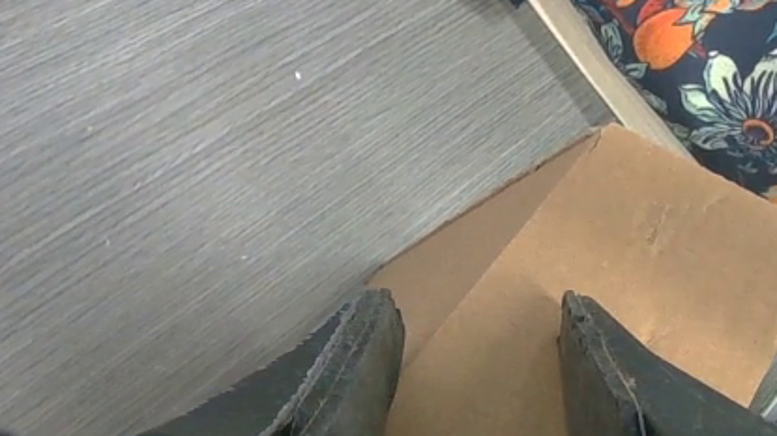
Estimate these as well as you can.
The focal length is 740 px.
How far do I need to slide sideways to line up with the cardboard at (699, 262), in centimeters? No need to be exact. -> 5 cm to the right, approximately.
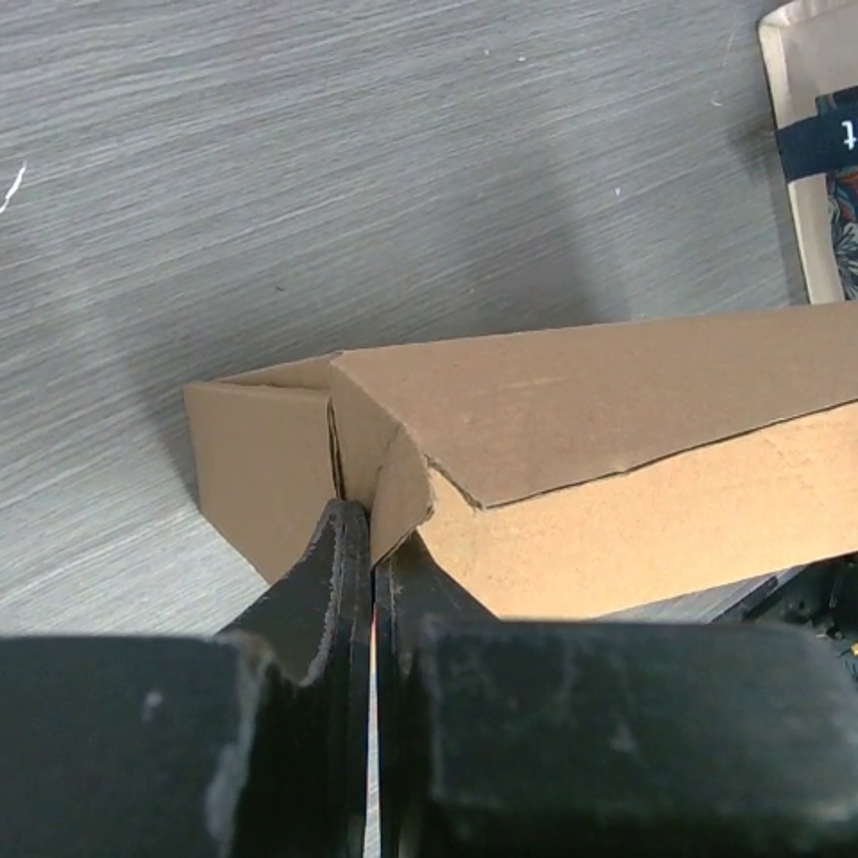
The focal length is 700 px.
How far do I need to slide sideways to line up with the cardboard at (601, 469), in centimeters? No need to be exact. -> 5 cm to the right, approximately.
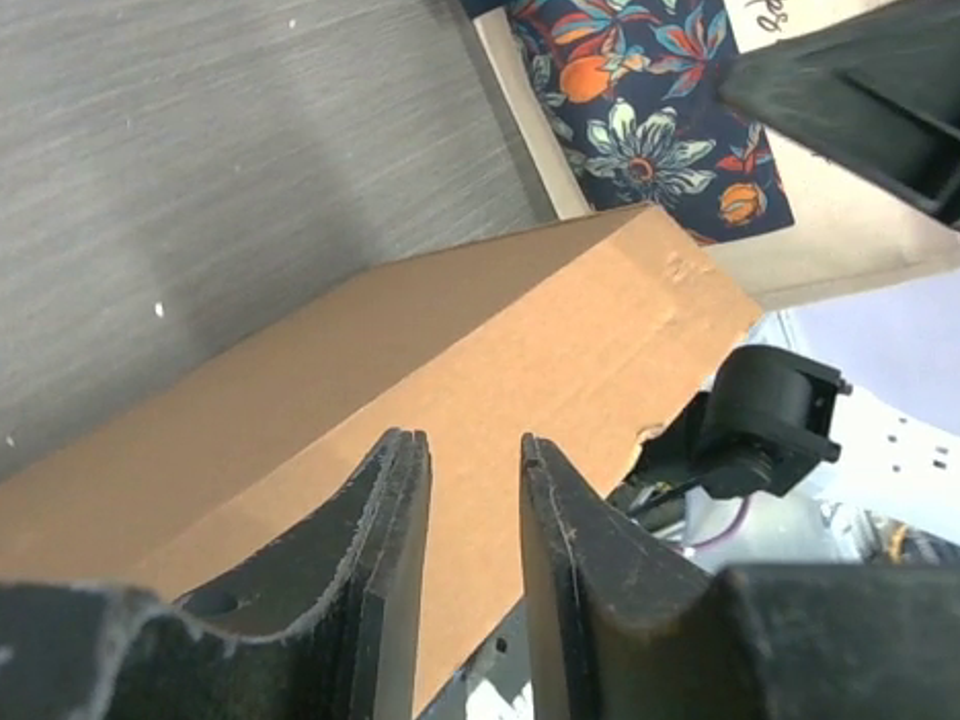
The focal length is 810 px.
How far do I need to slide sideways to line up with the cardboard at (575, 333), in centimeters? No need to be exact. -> 3 cm to the right, approximately.
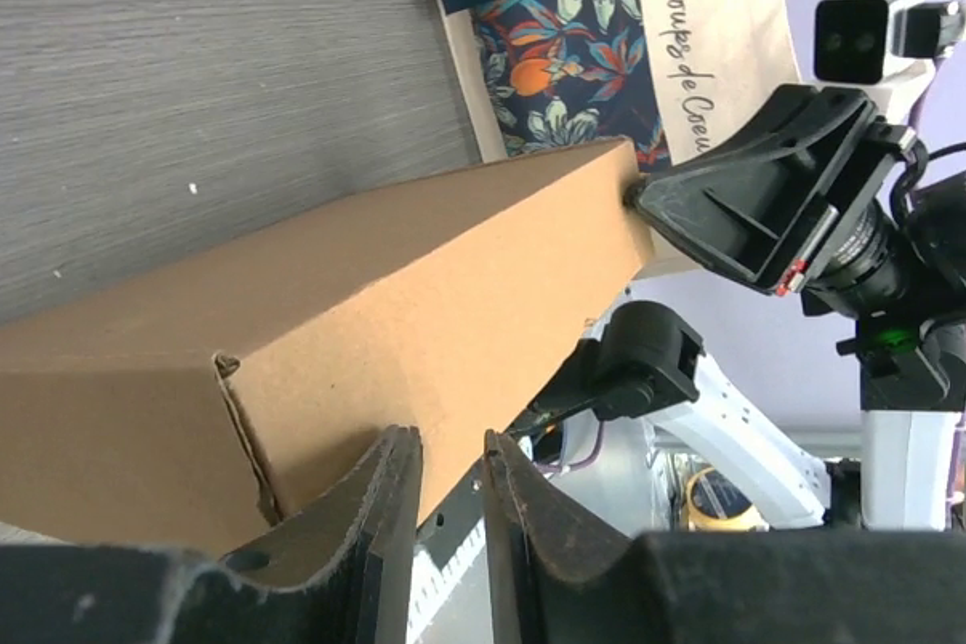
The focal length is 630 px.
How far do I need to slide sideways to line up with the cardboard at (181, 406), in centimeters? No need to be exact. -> 5 cm to the left, approximately.
